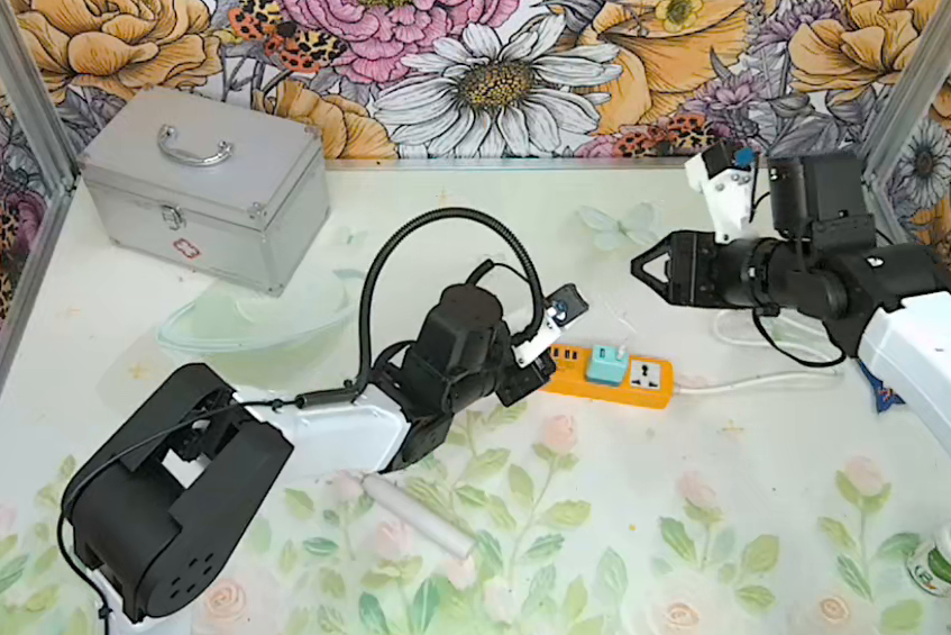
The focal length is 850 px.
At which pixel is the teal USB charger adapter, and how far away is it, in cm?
(609, 369), 94.5 cm
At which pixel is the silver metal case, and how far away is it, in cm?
(239, 198), 99.3 cm
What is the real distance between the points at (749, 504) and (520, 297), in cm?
40.0
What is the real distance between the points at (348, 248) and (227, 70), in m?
0.292
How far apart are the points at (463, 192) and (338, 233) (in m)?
0.201
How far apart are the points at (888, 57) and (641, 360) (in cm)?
55.2
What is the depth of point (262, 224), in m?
0.989
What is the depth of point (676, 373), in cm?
100.4
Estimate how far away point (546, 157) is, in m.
1.278
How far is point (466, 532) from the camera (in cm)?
89.3
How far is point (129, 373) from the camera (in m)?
1.023
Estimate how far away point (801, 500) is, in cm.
92.2
